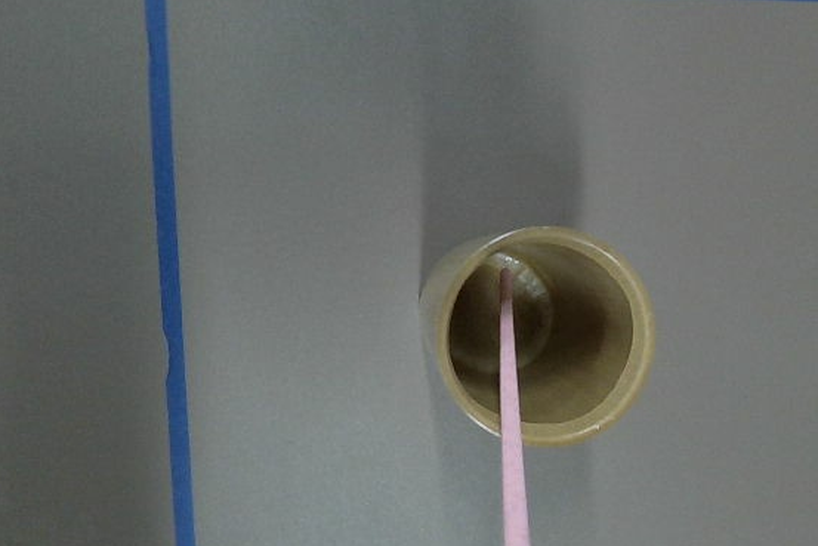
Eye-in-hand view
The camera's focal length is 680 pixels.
**Would you mind estimating how wide the tan cup is?**
0.082 m

**distance from camera to the tan cup?**
0.319 m

